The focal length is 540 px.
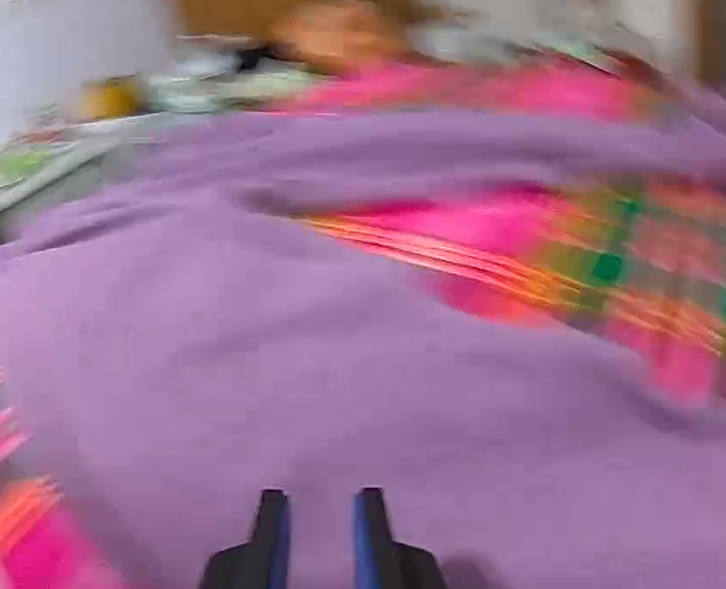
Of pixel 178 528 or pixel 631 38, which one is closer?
pixel 178 528

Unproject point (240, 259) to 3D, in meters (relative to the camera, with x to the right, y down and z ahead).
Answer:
(-0.051, -0.015, 0.221)

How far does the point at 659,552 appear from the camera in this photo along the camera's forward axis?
0.380 feet

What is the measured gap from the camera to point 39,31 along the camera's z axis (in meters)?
1.52

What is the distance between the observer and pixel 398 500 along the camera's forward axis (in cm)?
13.8

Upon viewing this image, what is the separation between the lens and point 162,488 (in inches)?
5.67

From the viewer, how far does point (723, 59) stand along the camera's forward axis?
138.7cm

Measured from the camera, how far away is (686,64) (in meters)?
1.50

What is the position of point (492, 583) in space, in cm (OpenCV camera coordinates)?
(3.4, 7.1, 11.7)

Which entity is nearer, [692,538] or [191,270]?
[692,538]

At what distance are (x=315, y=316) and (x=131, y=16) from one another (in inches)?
81.56

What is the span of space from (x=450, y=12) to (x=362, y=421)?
1928 mm

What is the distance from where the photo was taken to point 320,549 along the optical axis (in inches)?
5.04

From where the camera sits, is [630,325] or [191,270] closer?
[630,325]

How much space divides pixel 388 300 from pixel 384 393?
0.04 meters

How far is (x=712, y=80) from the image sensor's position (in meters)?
1.47

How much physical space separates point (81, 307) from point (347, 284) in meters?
0.12

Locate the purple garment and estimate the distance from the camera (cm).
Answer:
[417, 415], 15.4 cm
